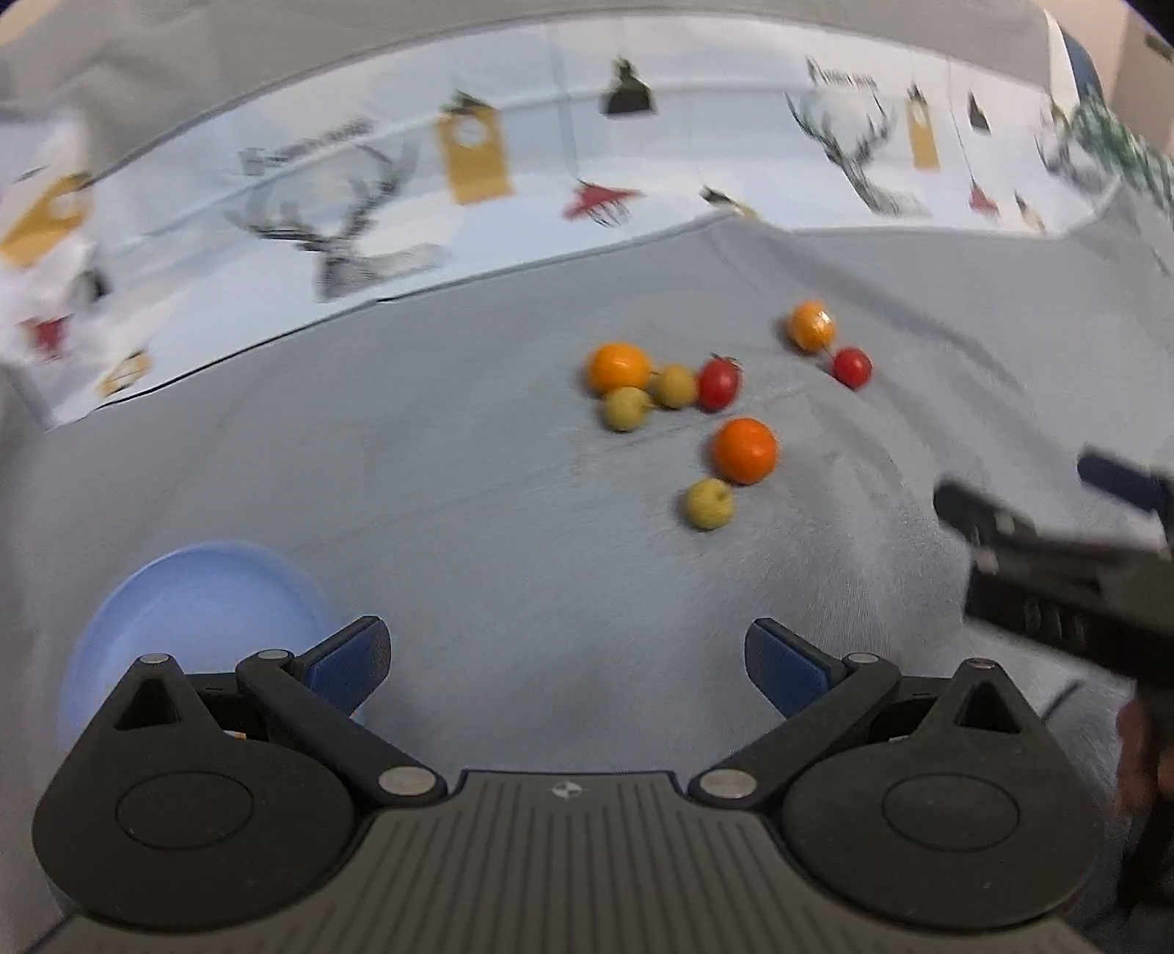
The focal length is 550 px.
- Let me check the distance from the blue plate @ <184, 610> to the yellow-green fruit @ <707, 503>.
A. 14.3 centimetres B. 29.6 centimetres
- B.
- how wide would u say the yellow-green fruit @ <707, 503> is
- 2.9 centimetres
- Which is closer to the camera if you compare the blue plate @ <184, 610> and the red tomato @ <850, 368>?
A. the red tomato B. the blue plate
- B.
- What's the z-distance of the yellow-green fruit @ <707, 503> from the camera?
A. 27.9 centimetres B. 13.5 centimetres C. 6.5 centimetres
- A.
